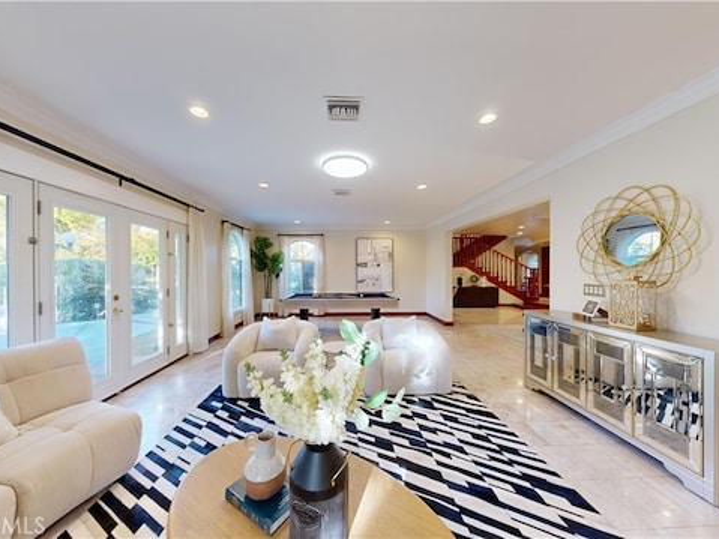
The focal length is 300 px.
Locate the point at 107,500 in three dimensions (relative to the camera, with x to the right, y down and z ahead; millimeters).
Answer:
(-1519, 1389, 1792)

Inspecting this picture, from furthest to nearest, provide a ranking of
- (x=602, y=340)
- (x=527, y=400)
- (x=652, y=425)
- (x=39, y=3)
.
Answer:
(x=527, y=400) > (x=602, y=340) > (x=652, y=425) > (x=39, y=3)

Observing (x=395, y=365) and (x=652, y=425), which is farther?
(x=395, y=365)

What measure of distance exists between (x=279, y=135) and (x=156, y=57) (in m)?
1.12

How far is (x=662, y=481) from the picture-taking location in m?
2.02

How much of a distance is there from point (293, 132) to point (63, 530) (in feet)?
9.92

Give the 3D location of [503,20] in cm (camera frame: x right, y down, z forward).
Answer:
(72, -126, 155)

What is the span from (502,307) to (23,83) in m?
11.5

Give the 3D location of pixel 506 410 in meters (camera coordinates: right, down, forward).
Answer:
(1.43, 1.38, 3.01)

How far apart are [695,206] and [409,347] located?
2.58 m

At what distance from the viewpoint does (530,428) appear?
2.67 m

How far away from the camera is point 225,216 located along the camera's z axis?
20.6 feet

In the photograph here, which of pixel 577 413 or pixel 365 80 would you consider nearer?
pixel 365 80

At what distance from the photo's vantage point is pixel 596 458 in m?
2.26

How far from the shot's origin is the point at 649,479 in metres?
2.04

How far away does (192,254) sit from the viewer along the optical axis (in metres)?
4.77

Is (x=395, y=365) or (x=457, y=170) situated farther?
(x=457, y=170)

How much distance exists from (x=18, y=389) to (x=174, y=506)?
1574 millimetres

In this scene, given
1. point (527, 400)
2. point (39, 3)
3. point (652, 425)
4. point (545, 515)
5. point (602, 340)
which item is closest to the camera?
point (39, 3)

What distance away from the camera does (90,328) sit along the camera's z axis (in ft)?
9.94

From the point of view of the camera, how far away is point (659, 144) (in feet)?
8.07

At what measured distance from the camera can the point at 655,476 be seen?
207cm

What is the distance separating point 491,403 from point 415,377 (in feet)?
2.64
